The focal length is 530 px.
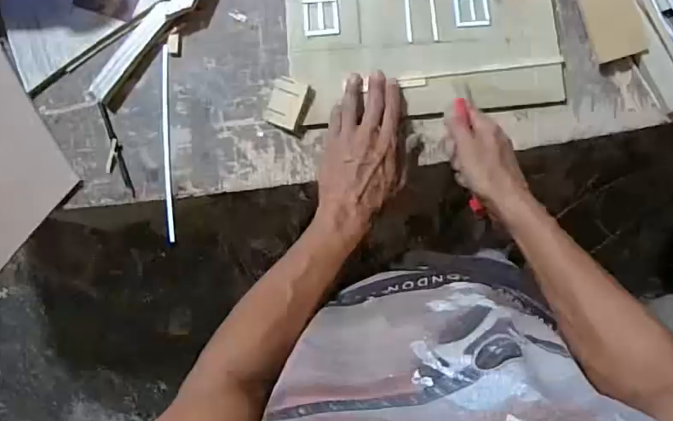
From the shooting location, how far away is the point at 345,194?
53.9cm

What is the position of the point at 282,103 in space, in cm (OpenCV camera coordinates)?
(-6.3, -12.3, 60.0)

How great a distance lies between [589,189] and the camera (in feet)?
4.59

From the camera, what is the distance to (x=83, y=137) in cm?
61.7

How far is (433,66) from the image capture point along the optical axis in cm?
58.9

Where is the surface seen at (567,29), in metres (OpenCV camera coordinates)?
(0.290, -0.222, 0.586)

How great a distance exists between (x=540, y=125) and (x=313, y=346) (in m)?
0.40

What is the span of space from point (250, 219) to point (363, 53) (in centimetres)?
90.7

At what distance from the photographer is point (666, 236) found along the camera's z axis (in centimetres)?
136.7

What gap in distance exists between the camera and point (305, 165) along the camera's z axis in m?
0.61

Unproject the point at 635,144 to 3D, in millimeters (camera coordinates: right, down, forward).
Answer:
(848, -161, 1320)

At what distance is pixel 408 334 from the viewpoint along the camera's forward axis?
0.40m

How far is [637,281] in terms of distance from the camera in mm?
1441

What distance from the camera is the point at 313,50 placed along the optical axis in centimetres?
59.3
